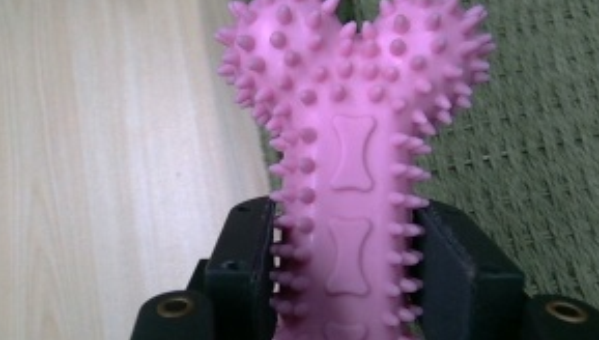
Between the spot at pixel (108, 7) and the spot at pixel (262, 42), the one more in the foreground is the spot at pixel (262, 42).
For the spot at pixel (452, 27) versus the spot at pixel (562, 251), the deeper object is the spot at pixel (562, 251).
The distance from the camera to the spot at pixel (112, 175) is 297 millimetres.
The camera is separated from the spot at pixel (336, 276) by 76 millimetres.
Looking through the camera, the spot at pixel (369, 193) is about 78 millimetres away.
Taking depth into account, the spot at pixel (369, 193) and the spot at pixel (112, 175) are 258 millimetres apart.
